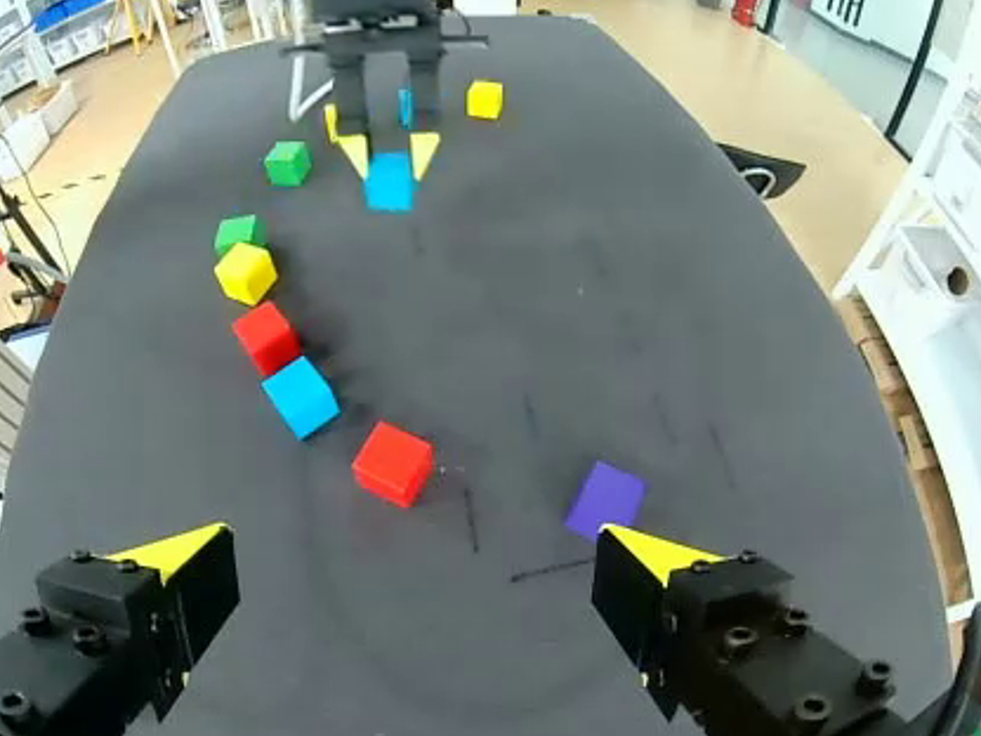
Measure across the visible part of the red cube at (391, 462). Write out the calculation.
Actual size ≈ 3.6 cm
Opposite edges: (362, 448), (425, 480)
Apparent size = √((425 − 362)² + (480 − 448)²) = 71 px
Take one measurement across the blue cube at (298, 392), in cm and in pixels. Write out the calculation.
Actual size ≈ 3.8 cm
Opposite edges: (283, 370), (321, 424)
Apparent size = √((321 − 283)² + (424 − 370)²) = 66 px
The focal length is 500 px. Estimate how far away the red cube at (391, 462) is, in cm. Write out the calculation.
Depth = focal length × actual size / apparent size = 500 × 3.6 / 71 = 25.4 cm
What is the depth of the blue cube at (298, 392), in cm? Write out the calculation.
Depth = focal length × actual size / apparent size = 500 × 3.8 / 66 = 28.8 cm
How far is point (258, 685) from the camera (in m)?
0.207
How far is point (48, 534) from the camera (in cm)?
24.7
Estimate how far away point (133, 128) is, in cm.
210.9
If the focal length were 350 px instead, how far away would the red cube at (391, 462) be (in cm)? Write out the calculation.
Depth = focal length × actual size / apparent size = 350 × 3.6 / 71 = 17.7 cm
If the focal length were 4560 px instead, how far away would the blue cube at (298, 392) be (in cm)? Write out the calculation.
Depth = focal length × actual size / apparent size = 4560 × 3.8 / 66 = 262.5 cm
